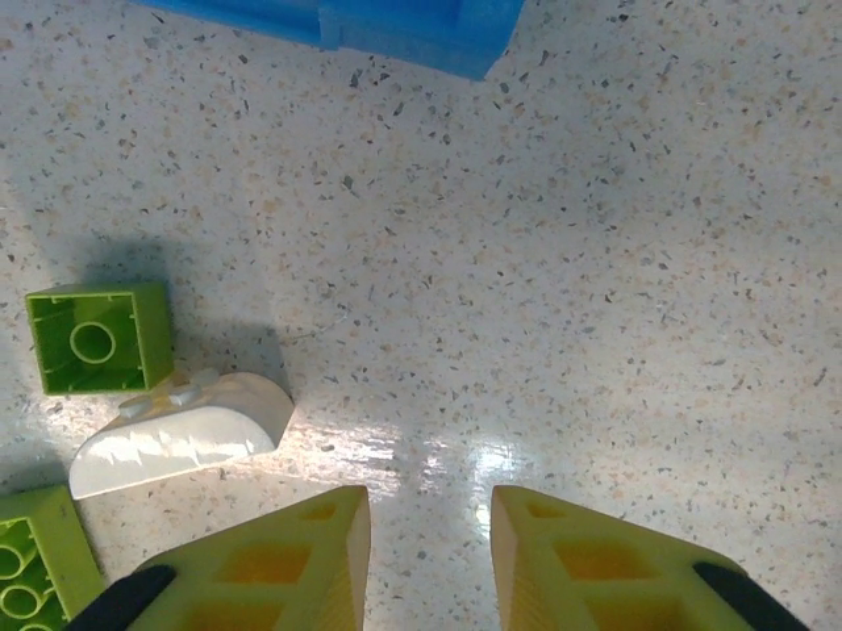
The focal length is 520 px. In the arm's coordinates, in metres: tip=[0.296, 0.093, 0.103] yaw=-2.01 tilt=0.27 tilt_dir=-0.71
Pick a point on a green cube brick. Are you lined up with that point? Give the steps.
Green cube brick: pixel (100, 335)
Spot straight below the gripper: (409, 367)
Error right in the image ~ -0.098 m
Error up in the image ~ 0.017 m
Image right, in the arm's axes = (cos(yaw), sin(yaw)) = (cos(-2.01), sin(-2.01)) = (-0.425, -0.905)
Image up, in the arm's axes = (-sin(yaw), cos(yaw)) = (0.905, -0.425)
Move = error right * image right + error up * image up = -0.098 * (-0.425, -0.905) + 0.017 * (0.905, -0.425) = (0.057, 0.081) m
Goal = tip + move = (0.296, 0.093) + (0.057, 0.081) = (0.353, 0.174) m
Distance to move = sqrt(0.057**2 + 0.081**2) = 0.099 m
Lined up (within 0.02 m)? 0.099 >= 0.02, so no
